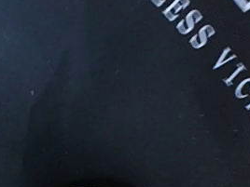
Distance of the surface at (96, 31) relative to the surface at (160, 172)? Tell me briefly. 4.9 cm or so.
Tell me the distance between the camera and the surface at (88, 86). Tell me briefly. Close to 8.9 cm.
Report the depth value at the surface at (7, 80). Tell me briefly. 8.5 cm, roughly.
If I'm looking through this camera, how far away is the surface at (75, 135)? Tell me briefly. That's 9.2 cm.
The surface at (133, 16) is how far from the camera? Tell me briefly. The camera is 8.6 cm from the surface at (133, 16).
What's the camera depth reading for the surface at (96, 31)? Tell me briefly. Somewhere near 8.6 cm.
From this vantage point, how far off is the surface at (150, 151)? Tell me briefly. 9.8 cm from the camera.
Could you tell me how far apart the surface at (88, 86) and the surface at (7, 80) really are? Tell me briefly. I'd say 2.3 cm.
